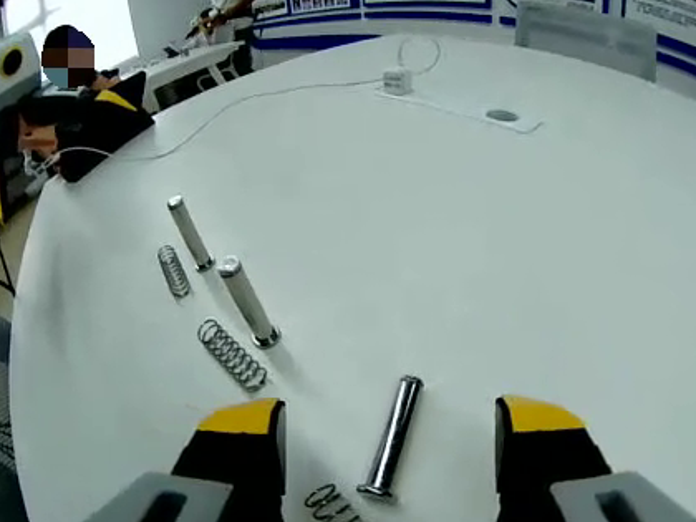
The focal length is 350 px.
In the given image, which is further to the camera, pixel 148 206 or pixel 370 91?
pixel 370 91

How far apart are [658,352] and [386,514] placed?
6.43 inches

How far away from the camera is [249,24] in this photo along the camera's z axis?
7.113 feet

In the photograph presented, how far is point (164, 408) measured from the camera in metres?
0.164

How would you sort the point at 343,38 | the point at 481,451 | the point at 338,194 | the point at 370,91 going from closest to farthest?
the point at 481,451, the point at 338,194, the point at 370,91, the point at 343,38

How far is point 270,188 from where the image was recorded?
316 mm

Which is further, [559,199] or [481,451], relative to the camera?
[559,199]

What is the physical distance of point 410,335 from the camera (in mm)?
179

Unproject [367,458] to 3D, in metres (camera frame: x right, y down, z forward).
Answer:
(0.006, 0.086, 0.135)

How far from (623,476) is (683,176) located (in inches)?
15.03

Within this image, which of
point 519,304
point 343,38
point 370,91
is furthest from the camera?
point 343,38

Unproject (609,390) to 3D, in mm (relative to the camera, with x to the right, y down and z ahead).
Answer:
(125, 67, 128)

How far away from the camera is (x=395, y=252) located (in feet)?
0.741

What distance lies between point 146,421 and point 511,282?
22.7cm

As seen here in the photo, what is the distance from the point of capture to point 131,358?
0.628 feet

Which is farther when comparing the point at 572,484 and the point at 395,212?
the point at 395,212

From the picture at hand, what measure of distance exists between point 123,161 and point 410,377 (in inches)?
22.32

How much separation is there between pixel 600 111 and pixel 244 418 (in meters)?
0.544

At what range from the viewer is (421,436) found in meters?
0.138

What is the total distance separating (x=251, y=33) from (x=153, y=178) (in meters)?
2.511

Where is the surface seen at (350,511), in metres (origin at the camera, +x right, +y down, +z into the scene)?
(-0.003, 0.103, 0.117)

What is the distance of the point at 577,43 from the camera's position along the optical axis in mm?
658

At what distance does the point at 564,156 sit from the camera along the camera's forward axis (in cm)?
28.7
